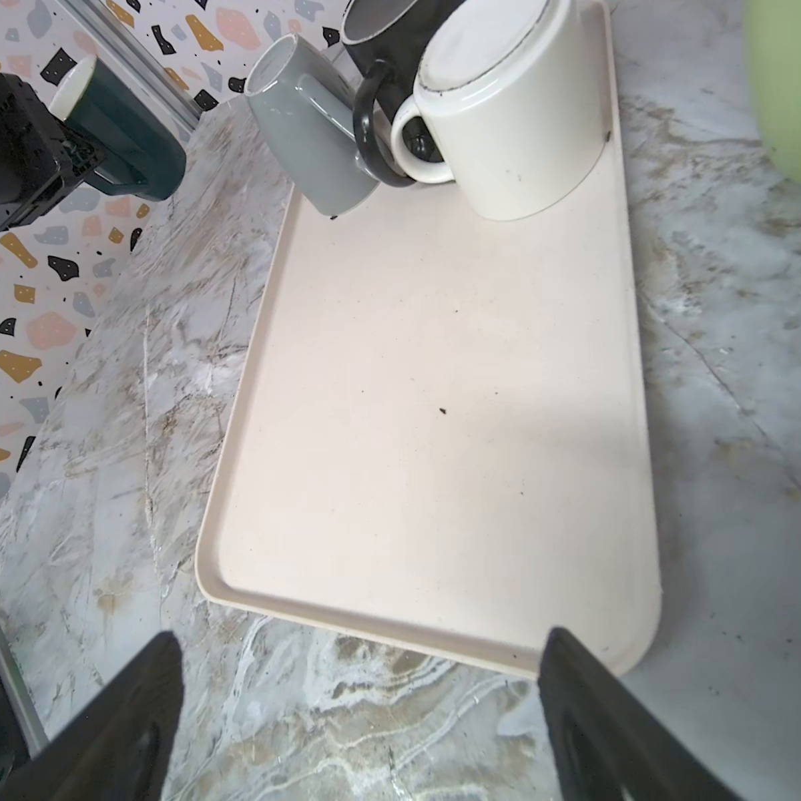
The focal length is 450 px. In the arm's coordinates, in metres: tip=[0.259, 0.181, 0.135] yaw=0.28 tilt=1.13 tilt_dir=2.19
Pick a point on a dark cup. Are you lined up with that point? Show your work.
Dark cup: at (386, 31)
Where the gripper would land if lowered vertically: (535, 678)
Gap right in the image ≈ 0.006 m, ignoring height (the point only appears left of the landing spot because of the viewpoint)
Gap up in the image ≈ 0.291 m
Image right, in the arm's axes = (cos(yaw), sin(yaw)) = (cos(0.28), sin(0.28)) = (0.961, 0.276)
Image up, in the arm's axes = (-sin(yaw), cos(yaw)) = (-0.276, 0.961)
Move = gap right * image right + gap up * image up = 0.006 * (0.961, 0.276) + 0.291 * (-0.276, 0.961) = (-0.075, 0.281) m
Target = tip + move = (0.259, 0.181) + (-0.075, 0.281) = (0.184, 0.462) m
Distance to move = sqrt((-0.075)^2 + 0.281^2) = 0.291 m
Lined up (within 0.02 m)? 0.291 >= 0.02, so no
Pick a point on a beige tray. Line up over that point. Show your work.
Beige tray: at (431, 512)
Where the gripper would land if lowered vertically: (535, 678)
Gap right in the image ≈ -0.039 m
Gap up in the image ≈ 0.068 m
Image right, in the arm's axes = (cos(yaw), sin(yaw)) = (cos(0.28), sin(0.28)) = (0.961, 0.276)
Image up, in the arm's axes = (-sin(yaw), cos(yaw)) = (-0.276, 0.961)
Move = gap right * image right + gap up * image up = -0.039 * (0.961, 0.276) + 0.068 * (-0.276, 0.961) = (-0.056, 0.055) m
Target = tip + move = (0.259, 0.181) + (-0.056, 0.055) = (0.203, 0.236) m
Distance to move = sqrt((-0.056)^2 + 0.055^2) = 0.078 m
Already lined up (within 0.02 m)? 0.078 >= 0.02, so no
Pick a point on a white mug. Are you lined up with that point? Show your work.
White mug: at (511, 98)
Where the gripper would land if lowered vertically: (535, 678)
Gap right in the image ≈ 0.055 m, ignoring height (the point only appears left of the landing spot because of the viewpoint)
Gap up in the image ≈ 0.213 m
Image right, in the arm's axes = (cos(yaw), sin(yaw)) = (cos(0.28), sin(0.28)) = (0.961, 0.276)
Image up, in the arm's axes = (-sin(yaw), cos(yaw)) = (-0.276, 0.961)
Move = gap right * image right + gap up * image up = 0.055 * (0.961, 0.276) + 0.213 * (-0.276, 0.961) = (-0.006, 0.220) m
Target = tip + move = (0.259, 0.181) + (-0.006, 0.220) = (0.253, 0.401) m
Distance to move = sqrt((-0.006)^2 + 0.220^2) = 0.220 m
Lined up (within 0.02 m)? 0.220 >= 0.02, so no
